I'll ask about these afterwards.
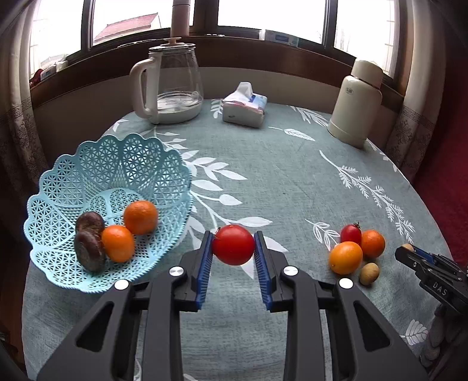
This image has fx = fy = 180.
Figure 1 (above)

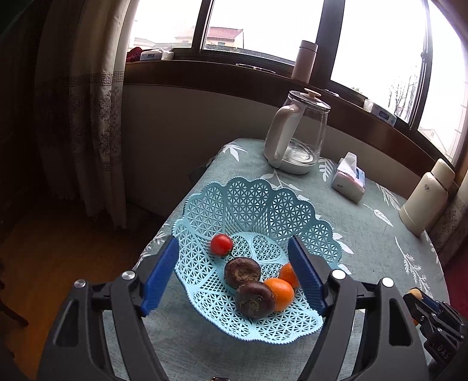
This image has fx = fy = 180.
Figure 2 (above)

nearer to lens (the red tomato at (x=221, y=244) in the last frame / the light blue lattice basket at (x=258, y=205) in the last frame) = The red tomato
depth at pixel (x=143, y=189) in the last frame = 37.8in
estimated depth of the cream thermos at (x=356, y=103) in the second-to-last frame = 13.9in
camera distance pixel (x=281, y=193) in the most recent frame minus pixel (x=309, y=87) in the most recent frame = -9.9in
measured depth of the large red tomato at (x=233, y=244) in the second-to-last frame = 4.4in
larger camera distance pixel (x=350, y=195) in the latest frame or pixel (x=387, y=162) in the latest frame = Pixel (x=387, y=162) in the latest frame
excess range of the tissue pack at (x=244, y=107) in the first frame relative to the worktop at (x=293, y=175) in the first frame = 3.6in
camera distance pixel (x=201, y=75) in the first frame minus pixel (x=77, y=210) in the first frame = 13.8in
